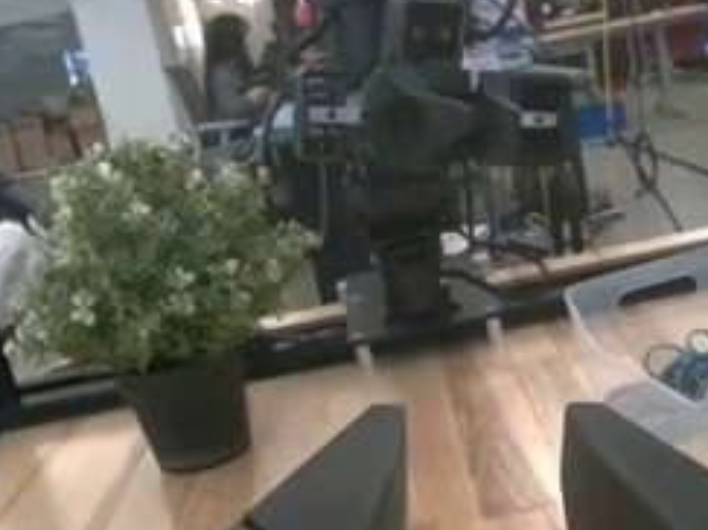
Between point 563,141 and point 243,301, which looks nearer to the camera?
point 243,301

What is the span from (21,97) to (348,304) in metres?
4.124

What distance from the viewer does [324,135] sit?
0.600m

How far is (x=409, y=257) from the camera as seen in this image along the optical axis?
76.4 centimetres

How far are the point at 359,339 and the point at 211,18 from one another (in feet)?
13.271

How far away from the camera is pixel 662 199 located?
389.2 cm

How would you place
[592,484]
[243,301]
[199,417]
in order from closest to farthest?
[592,484]
[243,301]
[199,417]

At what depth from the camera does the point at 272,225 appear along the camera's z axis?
60.3 centimetres

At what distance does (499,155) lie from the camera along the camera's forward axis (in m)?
0.575

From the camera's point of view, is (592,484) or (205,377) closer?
(592,484)

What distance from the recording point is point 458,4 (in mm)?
610

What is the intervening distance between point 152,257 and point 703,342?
1.246 ft

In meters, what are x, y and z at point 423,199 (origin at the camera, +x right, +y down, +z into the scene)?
(0.055, -0.051, 0.739)

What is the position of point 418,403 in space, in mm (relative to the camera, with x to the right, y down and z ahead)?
(45, 97, 661)

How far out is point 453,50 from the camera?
61.7 cm

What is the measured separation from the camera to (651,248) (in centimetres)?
88.1

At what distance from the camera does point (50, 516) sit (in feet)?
1.999

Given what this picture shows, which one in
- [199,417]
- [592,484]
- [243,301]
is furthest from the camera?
[199,417]

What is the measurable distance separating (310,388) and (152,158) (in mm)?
233

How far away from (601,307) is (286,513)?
710 millimetres

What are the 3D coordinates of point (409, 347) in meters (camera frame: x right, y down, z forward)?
(0.046, 0.067, 0.768)

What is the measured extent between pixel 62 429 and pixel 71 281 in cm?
25.8
